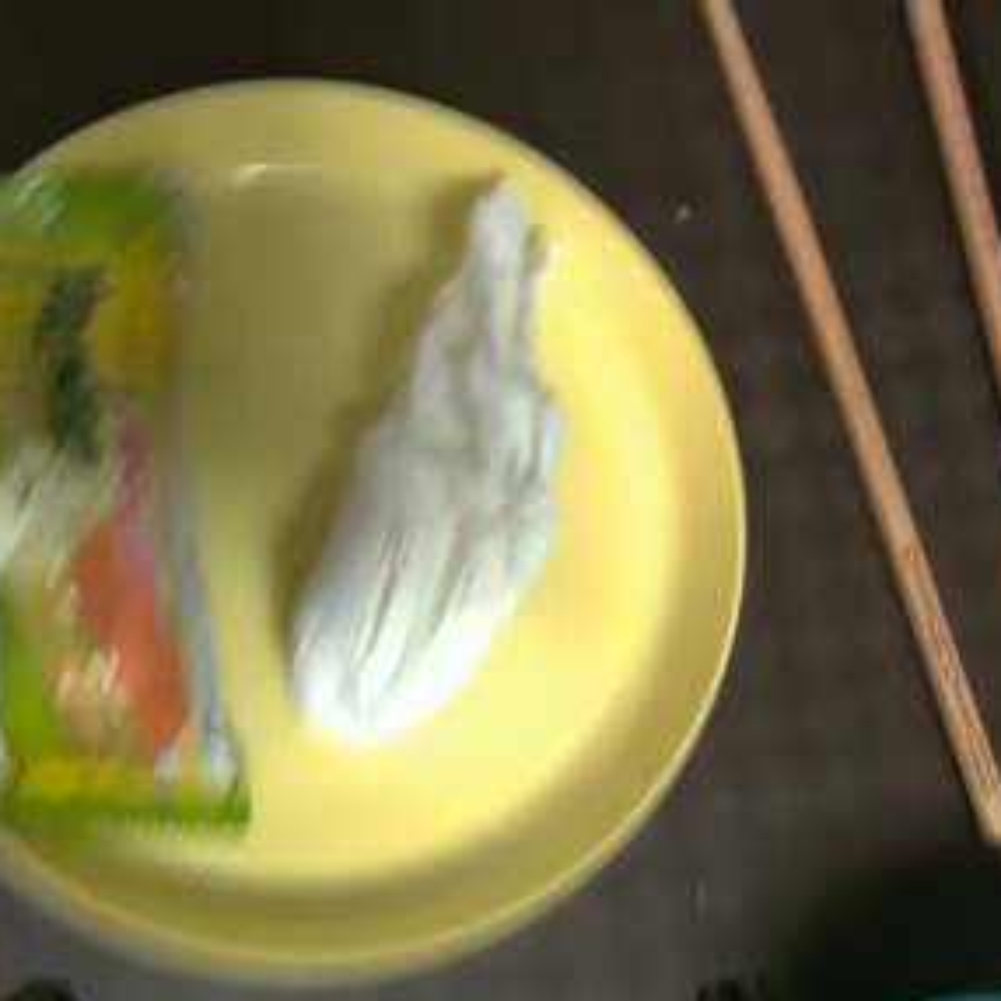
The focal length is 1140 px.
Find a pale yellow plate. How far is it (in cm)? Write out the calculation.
Position in the image: (428, 838)
Endpoints: (294, 85), (294, 981)
Size in the image = 981 - 85 = 896 px
Actual size ≈ 18.8 cm
Depth = focal length × actual size / size in the image = 1140 × 18.8 / 896 = 23.9 cm
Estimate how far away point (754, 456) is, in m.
0.270
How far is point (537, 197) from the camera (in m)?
0.250
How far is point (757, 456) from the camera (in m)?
0.270
